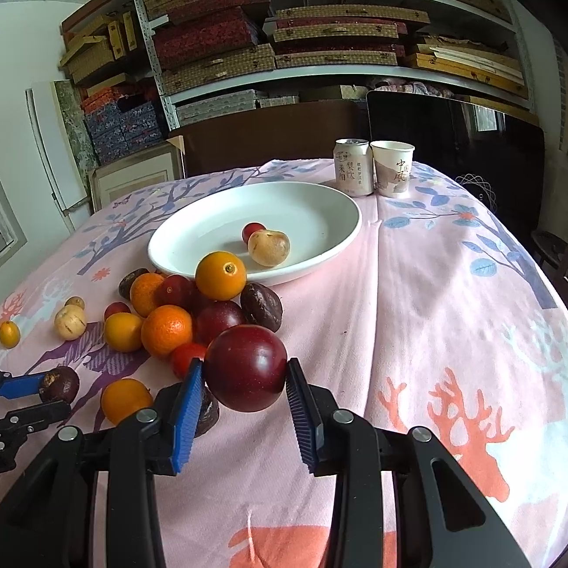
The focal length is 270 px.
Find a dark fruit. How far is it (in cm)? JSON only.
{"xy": [245, 361], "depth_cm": 11.3}
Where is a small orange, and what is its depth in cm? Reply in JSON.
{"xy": [167, 327], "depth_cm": 18.9}
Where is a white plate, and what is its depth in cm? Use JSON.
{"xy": [320, 221], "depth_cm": 32.8}
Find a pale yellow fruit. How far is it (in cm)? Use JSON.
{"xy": [70, 320], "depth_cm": 24.3}
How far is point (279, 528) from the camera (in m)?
0.101
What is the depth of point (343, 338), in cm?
19.1
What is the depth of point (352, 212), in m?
0.286
